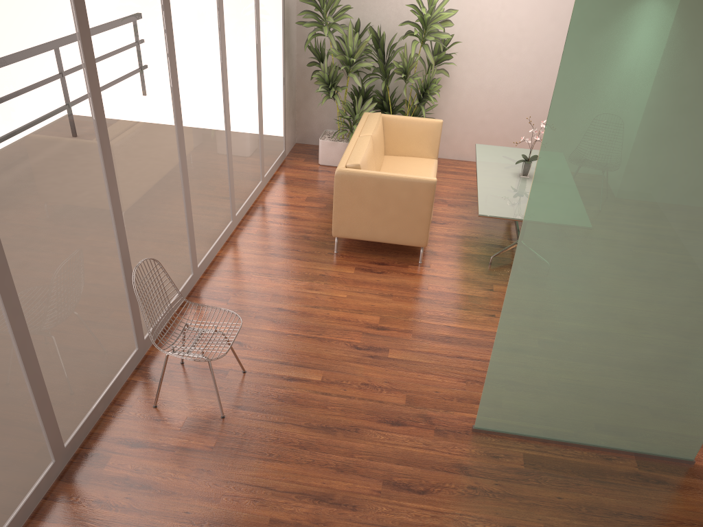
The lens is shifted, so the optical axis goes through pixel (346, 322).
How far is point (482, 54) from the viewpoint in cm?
706

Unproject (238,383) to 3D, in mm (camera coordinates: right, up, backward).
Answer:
(-724, -406, -4041)

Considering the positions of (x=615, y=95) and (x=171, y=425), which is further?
(x=171, y=425)

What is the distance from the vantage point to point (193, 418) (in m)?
3.75

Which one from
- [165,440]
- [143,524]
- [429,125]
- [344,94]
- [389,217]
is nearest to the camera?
[143,524]

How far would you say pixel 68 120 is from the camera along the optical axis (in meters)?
2.99

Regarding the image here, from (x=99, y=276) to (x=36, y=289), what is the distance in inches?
22.6

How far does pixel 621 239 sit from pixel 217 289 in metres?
3.15

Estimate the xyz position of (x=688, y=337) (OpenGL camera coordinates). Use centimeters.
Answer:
(179, -8, -318)

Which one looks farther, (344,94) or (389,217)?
(344,94)

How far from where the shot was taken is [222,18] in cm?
480

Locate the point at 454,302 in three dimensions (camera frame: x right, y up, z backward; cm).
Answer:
(88, 16, -499)

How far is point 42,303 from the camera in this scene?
2.98m

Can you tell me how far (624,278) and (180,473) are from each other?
8.49ft

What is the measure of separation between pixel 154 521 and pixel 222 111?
342cm

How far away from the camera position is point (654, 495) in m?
3.44

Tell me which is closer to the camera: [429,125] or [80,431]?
[80,431]

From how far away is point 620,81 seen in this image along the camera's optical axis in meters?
2.55

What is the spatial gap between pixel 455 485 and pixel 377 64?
221 inches

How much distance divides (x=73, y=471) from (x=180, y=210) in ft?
6.65

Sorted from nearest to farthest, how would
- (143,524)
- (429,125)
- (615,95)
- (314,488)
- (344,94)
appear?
(615,95), (143,524), (314,488), (429,125), (344,94)

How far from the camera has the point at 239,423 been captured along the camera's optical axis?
3.74 metres

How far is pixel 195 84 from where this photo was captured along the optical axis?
447cm
